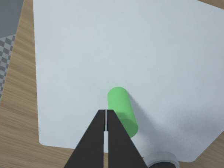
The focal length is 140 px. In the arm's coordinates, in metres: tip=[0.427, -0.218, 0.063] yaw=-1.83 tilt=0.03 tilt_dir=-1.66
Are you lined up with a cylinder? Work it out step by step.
Cylinder: at (123, 109)
Going straight down, the gripper lands at: (104, 77)
Offset right in the image ~ 0.022 m
Offset up in the image ~ -0.016 m
Image right, in the arm's axes = (cos(yaw), sin(yaw)) = (cos(-1.83), sin(-1.83)) = (-0.256, -0.967)
Image up, in the arm's axes = (-sin(yaw), cos(yaw)) = (0.967, -0.256)
Move = offset right * image right + offset up * image up = 0.022 * (-0.256, -0.967) + (-0.016) * (0.967, -0.256) = (-0.021, -0.017) m
Target = tip + move = (0.427, -0.218) + (-0.021, -0.017) = (0.406, -0.235) m
Length of the move = sqrt((-0.021)**2 + (-0.017)**2) = 0.027 m
Lined up (within 0.02 m)? 0.027 >= 0.02, so no
